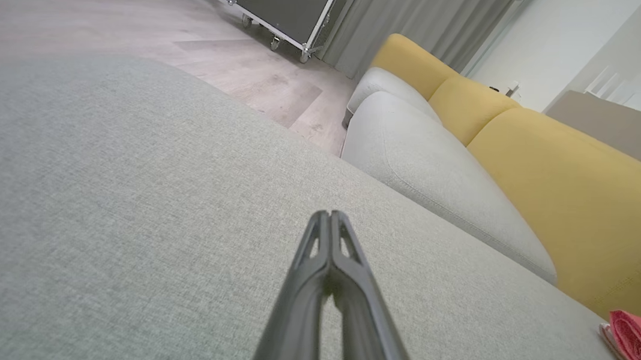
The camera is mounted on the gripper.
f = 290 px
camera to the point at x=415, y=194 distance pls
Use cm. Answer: 61.3 centimeters.
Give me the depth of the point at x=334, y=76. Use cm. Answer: 296.5 centimeters.
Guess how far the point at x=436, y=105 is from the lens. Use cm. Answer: 236.8 centimeters.
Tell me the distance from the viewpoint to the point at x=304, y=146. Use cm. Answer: 39.2 centimeters.
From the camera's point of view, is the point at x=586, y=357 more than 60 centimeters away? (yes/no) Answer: No.
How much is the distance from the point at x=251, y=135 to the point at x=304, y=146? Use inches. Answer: 3.3 inches.
